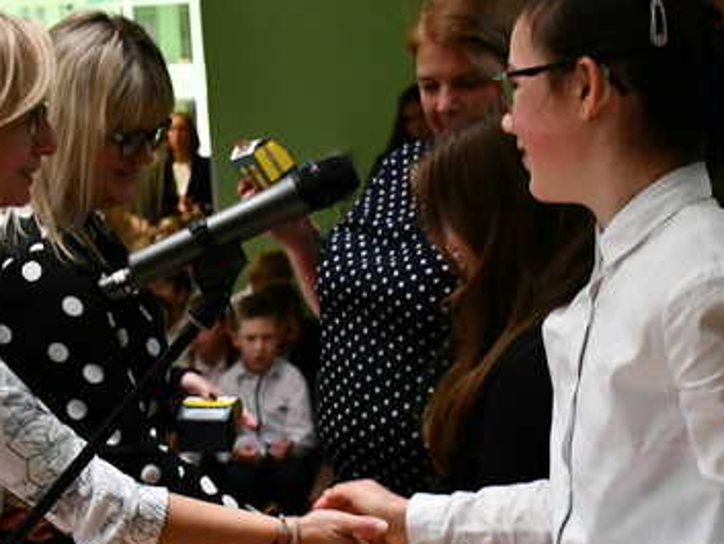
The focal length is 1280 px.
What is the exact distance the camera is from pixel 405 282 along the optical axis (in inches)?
69.4

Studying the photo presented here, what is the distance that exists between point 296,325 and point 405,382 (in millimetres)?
2560

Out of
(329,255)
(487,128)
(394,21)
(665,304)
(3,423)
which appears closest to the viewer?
(665,304)

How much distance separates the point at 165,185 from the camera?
5257 millimetres

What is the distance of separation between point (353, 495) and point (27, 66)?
2.01 feet

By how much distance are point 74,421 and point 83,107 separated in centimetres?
39

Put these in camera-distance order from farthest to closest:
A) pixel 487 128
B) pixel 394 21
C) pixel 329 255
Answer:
1. pixel 394 21
2. pixel 329 255
3. pixel 487 128

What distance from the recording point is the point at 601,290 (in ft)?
3.83

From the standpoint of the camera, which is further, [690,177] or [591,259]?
[591,259]

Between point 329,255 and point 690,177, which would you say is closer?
point 690,177

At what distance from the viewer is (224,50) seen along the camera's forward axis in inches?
162

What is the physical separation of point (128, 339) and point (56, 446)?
34 cm

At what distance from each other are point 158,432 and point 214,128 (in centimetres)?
243

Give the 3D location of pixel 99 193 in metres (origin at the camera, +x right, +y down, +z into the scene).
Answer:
(-0.34, -0.10, 1.63)

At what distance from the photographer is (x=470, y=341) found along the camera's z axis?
1.52 metres

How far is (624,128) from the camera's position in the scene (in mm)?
1137

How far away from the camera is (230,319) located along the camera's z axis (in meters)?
4.38

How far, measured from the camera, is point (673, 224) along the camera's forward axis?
43.4 inches

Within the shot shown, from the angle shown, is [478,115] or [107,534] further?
[478,115]

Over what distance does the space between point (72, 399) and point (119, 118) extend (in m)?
0.36

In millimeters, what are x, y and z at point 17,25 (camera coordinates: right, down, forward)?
(-366, -262, 1361)

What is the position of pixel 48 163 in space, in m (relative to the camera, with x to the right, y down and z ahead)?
(-0.40, -0.14, 1.62)

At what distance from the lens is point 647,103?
113 cm
